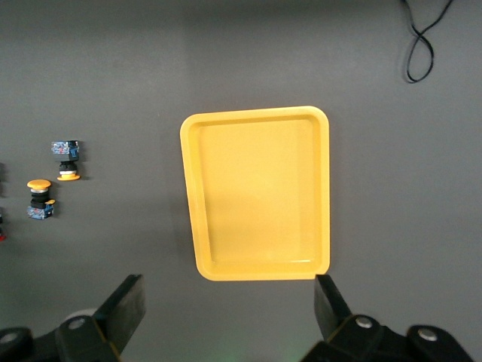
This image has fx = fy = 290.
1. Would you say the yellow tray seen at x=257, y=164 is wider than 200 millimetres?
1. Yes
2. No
1.
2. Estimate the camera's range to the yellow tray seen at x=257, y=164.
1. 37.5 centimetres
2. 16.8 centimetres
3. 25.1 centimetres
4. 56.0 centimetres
4.
